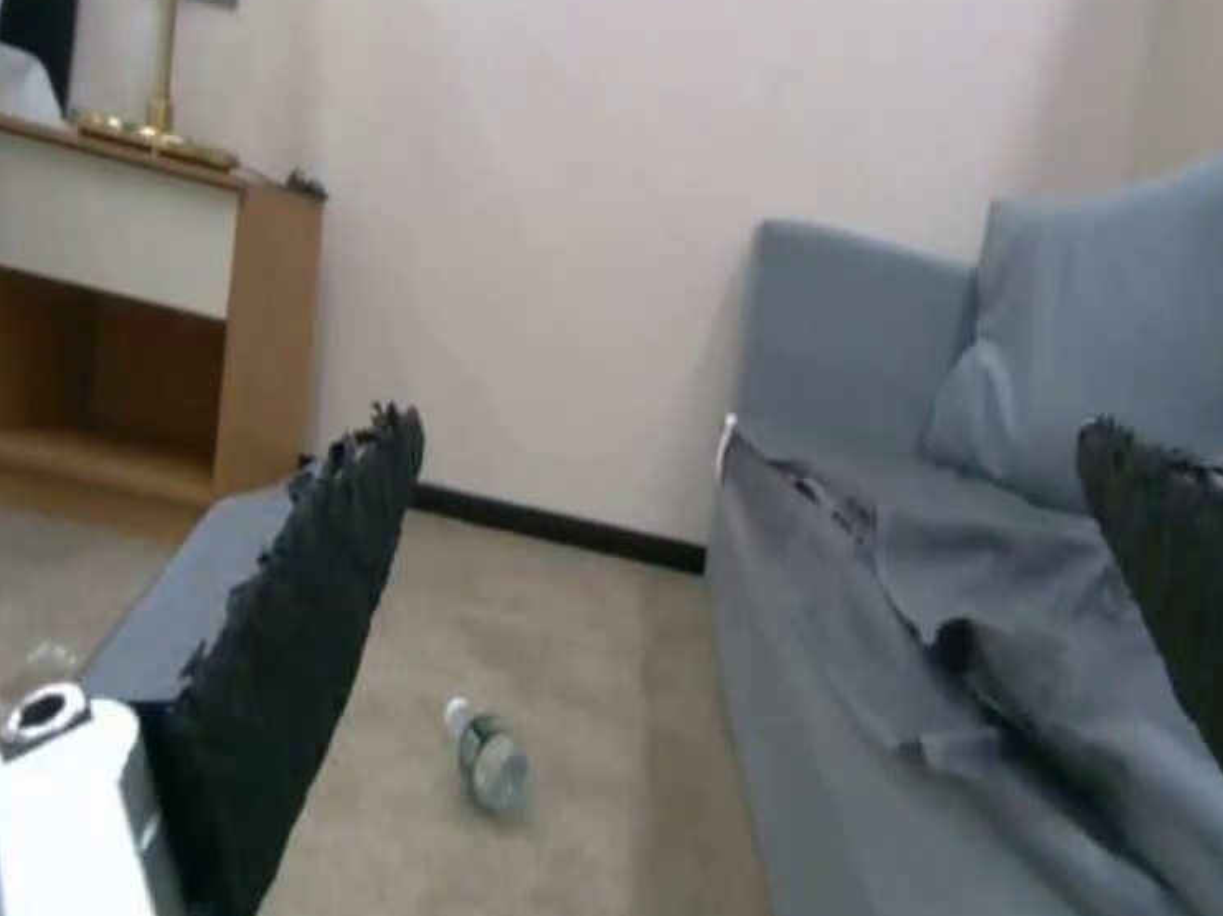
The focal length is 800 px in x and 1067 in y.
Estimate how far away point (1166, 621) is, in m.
0.103
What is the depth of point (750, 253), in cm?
164.9
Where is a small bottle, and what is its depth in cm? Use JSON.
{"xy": [487, 750], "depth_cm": 83.9}
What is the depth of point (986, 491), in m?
1.270
